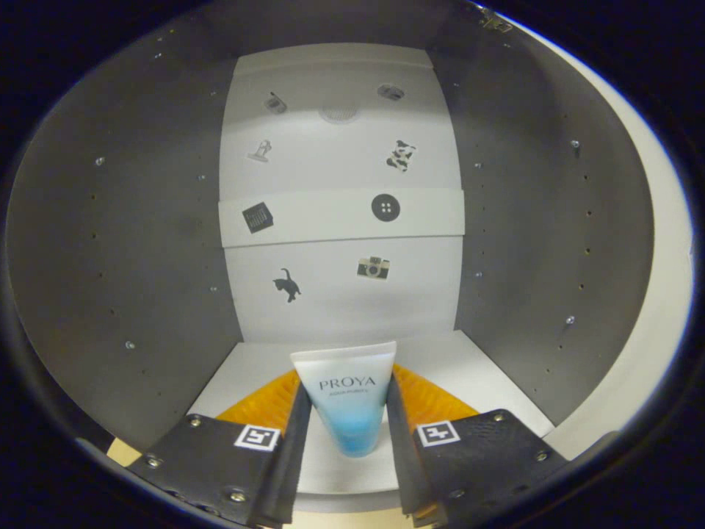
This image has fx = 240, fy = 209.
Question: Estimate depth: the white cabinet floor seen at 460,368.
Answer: About 23.4 cm

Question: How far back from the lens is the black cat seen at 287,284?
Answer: About 31.1 cm

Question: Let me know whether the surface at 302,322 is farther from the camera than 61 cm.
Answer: No

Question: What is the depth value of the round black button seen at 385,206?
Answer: About 29.8 cm

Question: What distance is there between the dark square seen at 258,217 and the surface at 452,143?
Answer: About 29.8 cm

